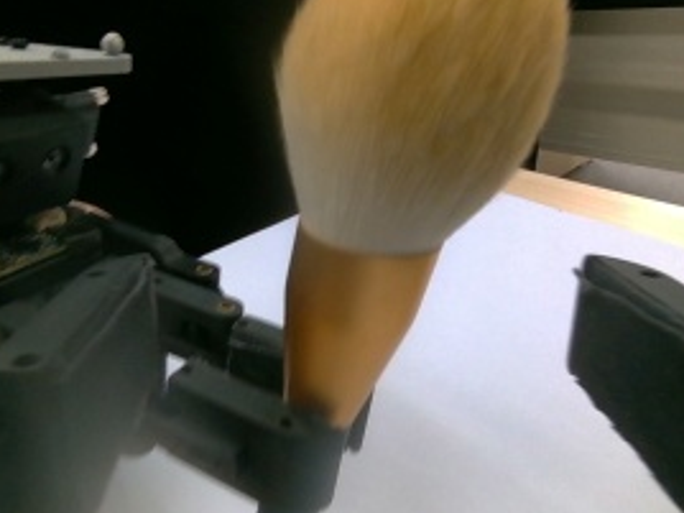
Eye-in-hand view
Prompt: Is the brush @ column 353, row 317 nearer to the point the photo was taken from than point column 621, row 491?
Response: Yes

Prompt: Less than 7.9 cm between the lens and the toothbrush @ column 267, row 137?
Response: Not found

